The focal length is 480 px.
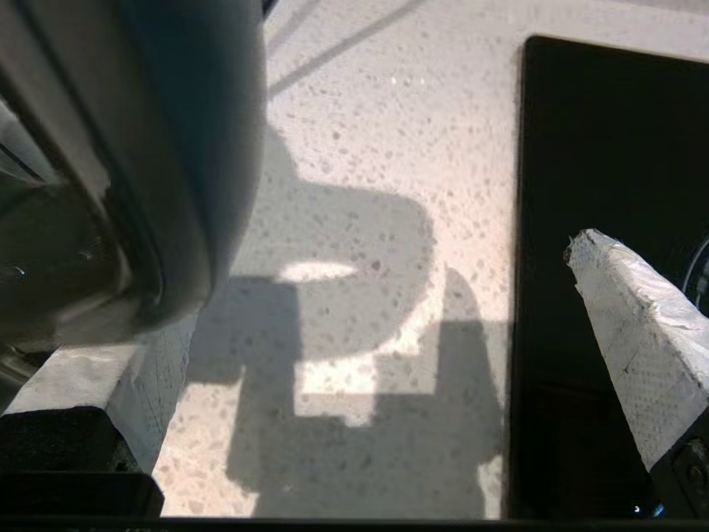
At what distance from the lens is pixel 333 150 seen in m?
0.222

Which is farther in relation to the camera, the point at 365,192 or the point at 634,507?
the point at 365,192

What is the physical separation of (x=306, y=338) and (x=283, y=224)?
0.052m

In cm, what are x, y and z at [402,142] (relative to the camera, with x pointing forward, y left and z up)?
(22.6, -2.3, 5.8)

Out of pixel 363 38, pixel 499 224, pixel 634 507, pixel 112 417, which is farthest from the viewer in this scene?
pixel 363 38

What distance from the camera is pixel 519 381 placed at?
17.1cm

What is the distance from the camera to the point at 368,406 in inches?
6.60

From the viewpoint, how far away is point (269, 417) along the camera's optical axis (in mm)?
165

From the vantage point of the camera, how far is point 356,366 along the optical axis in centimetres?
17.4

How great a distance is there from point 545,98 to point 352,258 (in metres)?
0.131

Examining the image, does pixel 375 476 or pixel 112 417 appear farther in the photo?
pixel 375 476

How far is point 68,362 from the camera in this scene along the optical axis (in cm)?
8.5

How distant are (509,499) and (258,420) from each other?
3.43 inches

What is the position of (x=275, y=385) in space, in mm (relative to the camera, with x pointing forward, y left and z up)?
(170, 28, -43)

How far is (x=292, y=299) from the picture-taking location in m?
0.186

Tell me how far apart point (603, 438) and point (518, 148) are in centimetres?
13.0

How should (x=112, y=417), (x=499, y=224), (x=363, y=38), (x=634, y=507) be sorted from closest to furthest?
(x=112, y=417)
(x=634, y=507)
(x=499, y=224)
(x=363, y=38)

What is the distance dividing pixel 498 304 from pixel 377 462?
7.5cm

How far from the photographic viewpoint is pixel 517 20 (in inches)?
10.59

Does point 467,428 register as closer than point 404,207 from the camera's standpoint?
Yes

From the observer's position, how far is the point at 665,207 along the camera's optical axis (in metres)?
0.210

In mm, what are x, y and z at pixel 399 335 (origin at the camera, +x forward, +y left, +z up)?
(181, -17, -26)

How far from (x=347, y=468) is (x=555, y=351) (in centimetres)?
8.6
